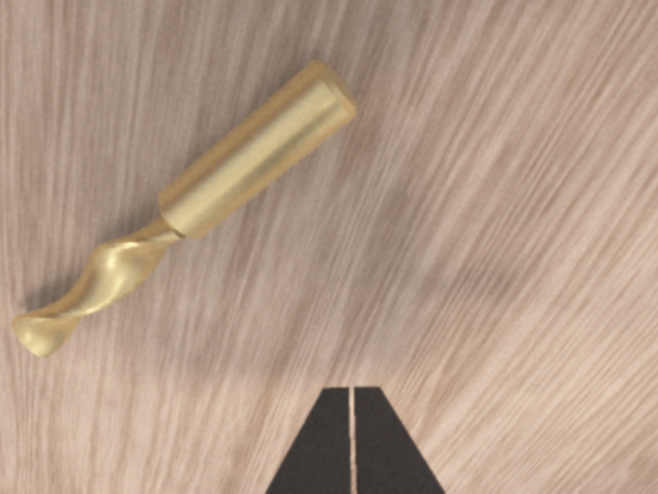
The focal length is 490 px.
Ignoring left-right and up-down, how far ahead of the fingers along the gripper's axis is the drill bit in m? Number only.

0.011

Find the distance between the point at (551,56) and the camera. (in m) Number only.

0.088

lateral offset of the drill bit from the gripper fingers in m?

0.027 to the left

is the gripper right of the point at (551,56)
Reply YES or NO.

NO.

